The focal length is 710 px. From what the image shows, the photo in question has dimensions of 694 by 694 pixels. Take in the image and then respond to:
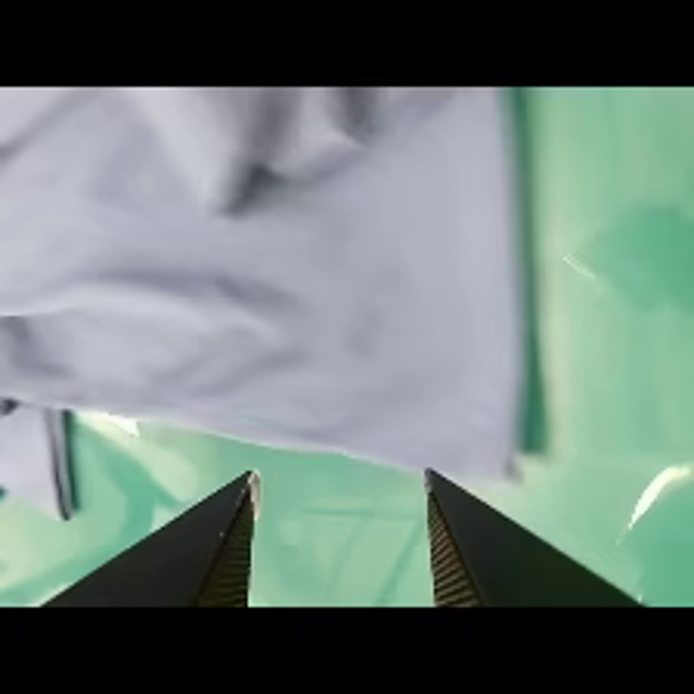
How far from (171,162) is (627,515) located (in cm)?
24.7

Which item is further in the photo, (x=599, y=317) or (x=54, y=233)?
(x=54, y=233)

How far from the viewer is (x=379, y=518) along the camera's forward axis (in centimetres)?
34.3

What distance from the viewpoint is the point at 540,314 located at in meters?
0.268

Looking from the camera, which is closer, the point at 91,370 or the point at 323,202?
the point at 323,202

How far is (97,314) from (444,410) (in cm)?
20.0

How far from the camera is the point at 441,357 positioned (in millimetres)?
295

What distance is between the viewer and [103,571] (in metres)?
0.113

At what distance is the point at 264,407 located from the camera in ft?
1.155

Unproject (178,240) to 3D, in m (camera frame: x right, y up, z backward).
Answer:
(-0.059, 0.070, -0.342)

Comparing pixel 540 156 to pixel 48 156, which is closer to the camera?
pixel 540 156

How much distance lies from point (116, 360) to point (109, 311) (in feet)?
0.094

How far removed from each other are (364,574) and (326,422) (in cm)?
8.5

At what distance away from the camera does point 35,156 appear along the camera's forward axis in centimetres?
37.2

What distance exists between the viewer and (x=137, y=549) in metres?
0.121

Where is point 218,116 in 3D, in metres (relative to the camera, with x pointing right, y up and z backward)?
(-0.035, 0.114, -0.302)

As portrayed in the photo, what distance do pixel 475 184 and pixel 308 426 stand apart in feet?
0.453

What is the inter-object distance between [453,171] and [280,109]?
76 mm

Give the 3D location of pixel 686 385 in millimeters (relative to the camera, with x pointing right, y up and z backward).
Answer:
(136, 0, -251)

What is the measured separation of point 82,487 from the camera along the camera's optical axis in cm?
46.1

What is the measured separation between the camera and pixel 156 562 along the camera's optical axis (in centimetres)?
11.6
